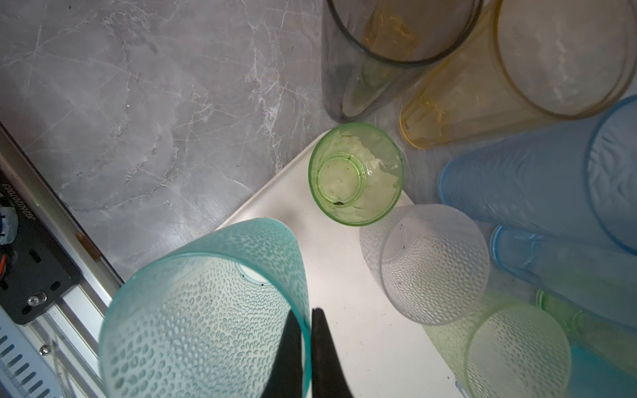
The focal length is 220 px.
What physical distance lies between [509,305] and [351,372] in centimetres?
17.3

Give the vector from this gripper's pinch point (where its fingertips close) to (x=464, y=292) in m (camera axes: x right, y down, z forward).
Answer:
(0.105, 0.013, 0.058)

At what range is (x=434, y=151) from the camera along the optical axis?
25.6cm

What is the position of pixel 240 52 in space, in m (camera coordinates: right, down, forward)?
(-0.077, -0.144, 0.247)

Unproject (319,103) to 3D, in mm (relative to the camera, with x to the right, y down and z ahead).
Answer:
(10, -93, 250)

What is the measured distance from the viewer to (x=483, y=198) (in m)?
0.189

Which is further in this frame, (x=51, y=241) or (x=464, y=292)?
(x=51, y=241)

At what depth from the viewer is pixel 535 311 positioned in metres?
0.154

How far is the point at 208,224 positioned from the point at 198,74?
0.154m

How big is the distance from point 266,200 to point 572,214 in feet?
0.744

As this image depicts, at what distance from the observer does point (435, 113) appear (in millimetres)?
179

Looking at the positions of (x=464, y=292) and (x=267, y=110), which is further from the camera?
(x=267, y=110)

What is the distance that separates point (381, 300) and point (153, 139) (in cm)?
29.9

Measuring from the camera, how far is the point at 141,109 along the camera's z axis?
9.51 inches

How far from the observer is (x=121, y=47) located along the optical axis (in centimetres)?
24.1

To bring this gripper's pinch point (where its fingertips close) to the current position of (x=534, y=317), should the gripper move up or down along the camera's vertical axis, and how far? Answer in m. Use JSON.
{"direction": "down", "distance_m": 0.030}

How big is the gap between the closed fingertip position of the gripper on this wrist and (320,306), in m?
0.165

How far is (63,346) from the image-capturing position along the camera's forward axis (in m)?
0.235

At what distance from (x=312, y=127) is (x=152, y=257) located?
21.8 centimetres

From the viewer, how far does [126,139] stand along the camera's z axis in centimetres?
24.0

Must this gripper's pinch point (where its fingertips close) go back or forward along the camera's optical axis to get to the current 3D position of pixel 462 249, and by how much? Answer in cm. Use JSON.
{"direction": "forward", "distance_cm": 5.8}

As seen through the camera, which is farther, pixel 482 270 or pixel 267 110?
pixel 267 110

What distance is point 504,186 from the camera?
16.5 cm

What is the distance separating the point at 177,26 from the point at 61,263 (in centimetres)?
26.4

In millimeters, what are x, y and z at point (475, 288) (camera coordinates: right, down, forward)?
(113, 62, 152)
